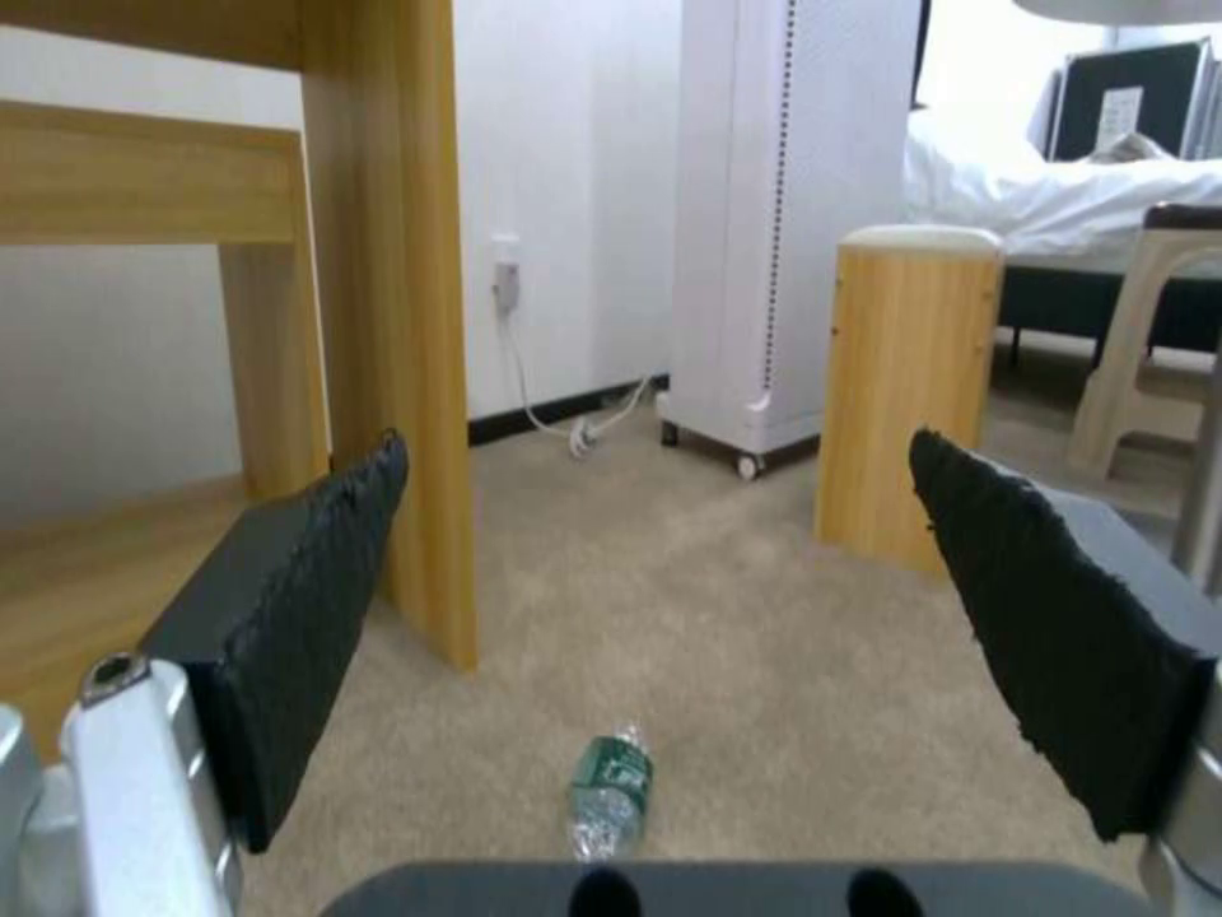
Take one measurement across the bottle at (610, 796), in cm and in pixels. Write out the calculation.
Real size ≈ 7.4 cm
Edges: (568, 796), (649, 796)
Apparent size = 649 − 568 = 81 px
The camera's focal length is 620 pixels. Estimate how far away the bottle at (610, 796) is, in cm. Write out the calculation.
Depth = focal length × real size ÷ apparent size = 620 × 7.4 ÷ 81 = 56.6 cm
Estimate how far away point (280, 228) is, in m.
0.69
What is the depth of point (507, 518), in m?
1.17
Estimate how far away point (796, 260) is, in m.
1.28
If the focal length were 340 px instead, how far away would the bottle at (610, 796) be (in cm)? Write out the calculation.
Depth = focal length × real size ÷ apparent size = 340 × 7.4 ÷ 81 = 31.1 cm
